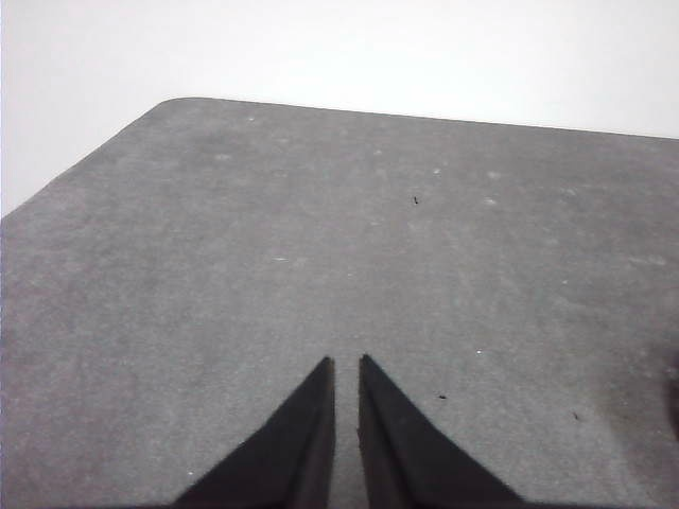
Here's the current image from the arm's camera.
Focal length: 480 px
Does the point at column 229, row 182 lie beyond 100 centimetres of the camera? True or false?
False.
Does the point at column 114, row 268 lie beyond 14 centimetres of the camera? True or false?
True.
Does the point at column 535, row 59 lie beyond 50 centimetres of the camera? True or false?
True.
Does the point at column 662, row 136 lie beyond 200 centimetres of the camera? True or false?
False.
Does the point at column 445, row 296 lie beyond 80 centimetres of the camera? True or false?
False.
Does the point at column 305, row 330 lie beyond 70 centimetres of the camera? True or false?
False.
